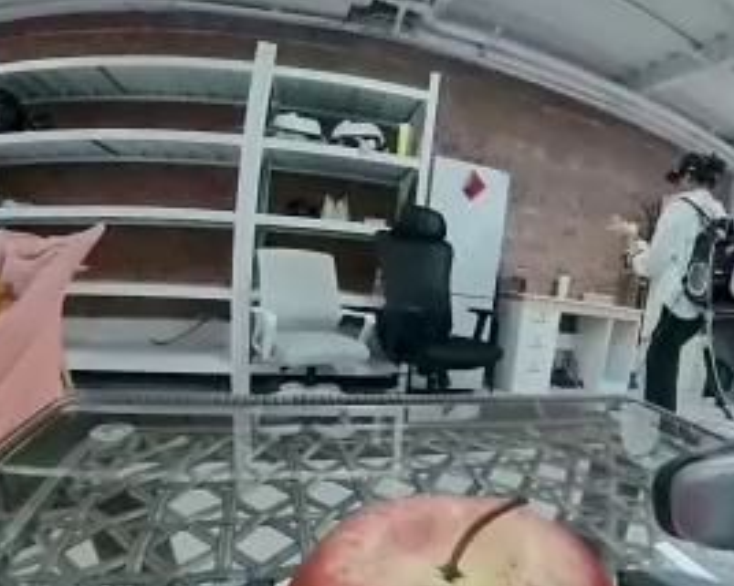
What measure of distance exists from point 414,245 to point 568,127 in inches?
88.45

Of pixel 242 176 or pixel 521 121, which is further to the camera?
pixel 521 121

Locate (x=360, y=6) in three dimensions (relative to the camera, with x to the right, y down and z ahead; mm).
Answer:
(-116, -2071, 2839)

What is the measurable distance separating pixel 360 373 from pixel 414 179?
128.7 cm

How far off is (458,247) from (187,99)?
217.6cm

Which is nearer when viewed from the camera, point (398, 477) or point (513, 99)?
point (398, 477)

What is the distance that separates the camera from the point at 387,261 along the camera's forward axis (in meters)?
2.29

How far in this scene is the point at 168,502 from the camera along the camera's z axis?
21.8 centimetres

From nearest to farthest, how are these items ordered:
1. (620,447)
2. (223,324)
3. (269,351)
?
1. (620,447)
2. (269,351)
3. (223,324)

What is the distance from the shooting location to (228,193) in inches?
118.93

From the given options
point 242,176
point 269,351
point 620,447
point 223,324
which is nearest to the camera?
point 620,447

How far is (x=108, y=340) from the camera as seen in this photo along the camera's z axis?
2.91 meters

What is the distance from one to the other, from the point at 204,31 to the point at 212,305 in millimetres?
2032

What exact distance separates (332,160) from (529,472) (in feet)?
8.43

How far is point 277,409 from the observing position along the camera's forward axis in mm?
354

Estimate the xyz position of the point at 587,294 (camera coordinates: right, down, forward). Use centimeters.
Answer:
(207.0, -4.6, 358.8)

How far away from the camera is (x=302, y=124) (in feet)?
8.21

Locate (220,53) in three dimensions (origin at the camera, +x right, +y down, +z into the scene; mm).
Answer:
(-1108, -1776, 2969)

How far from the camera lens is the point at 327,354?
2072 mm

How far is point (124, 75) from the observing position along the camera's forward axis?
95.83 inches

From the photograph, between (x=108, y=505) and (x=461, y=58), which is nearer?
(x=108, y=505)

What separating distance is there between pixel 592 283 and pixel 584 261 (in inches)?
9.36

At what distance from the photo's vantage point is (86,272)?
286.8 centimetres
